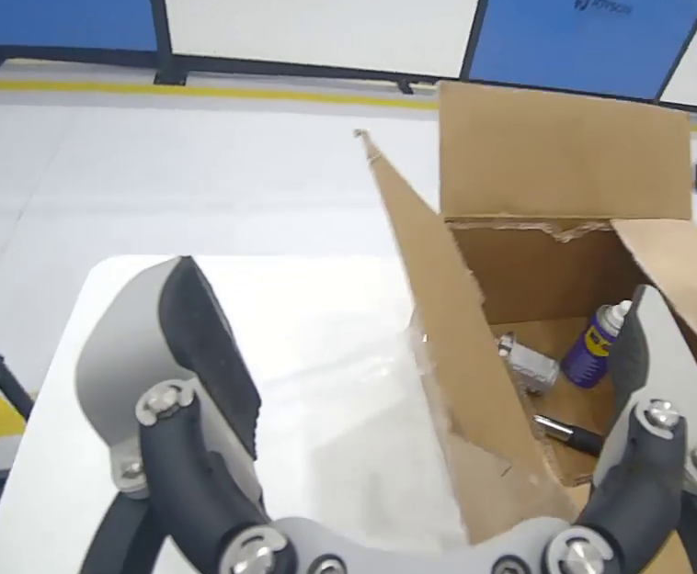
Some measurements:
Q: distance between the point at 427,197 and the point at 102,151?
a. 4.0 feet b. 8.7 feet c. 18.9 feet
a

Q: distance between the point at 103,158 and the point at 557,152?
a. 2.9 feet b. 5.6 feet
b

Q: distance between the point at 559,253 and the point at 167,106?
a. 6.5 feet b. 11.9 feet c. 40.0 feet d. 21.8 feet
a

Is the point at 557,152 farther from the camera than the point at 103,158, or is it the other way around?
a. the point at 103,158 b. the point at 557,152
a

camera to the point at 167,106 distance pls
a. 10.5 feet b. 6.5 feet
b

